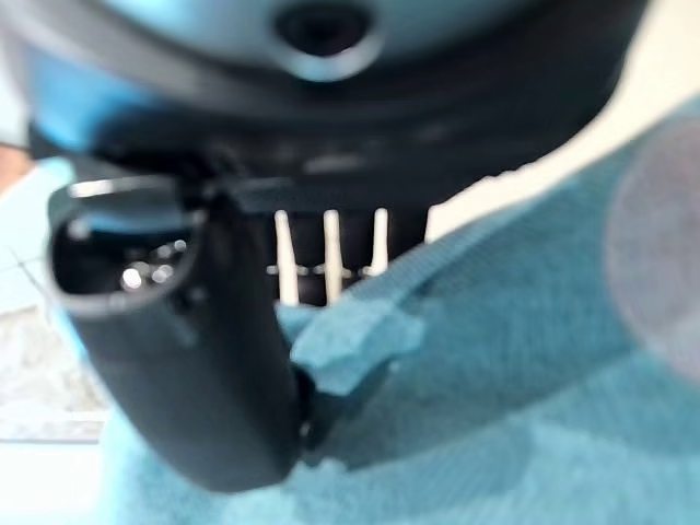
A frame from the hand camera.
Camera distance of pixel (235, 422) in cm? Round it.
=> Roughly 8 centimetres from the viewpoint.
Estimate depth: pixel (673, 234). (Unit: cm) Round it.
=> Pixel (673, 234) sits about 9 centimetres away.
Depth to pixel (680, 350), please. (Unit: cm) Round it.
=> The camera is 8 centimetres from pixel (680, 350).
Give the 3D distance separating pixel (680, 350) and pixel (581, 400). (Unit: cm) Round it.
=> It's about 3 centimetres.
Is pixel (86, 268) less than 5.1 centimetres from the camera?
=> Nope
